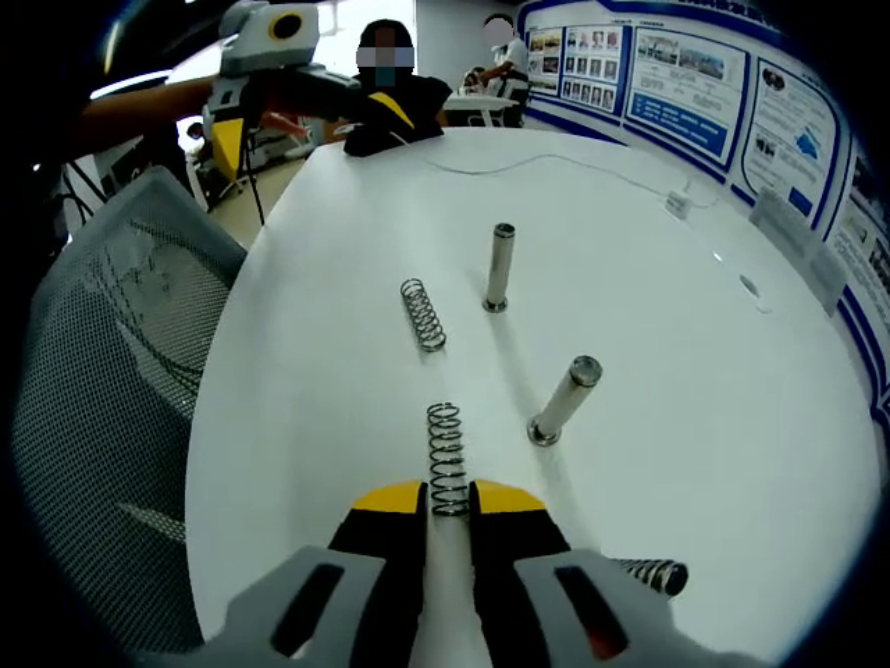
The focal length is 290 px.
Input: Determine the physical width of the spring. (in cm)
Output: ~1.6 centimeters
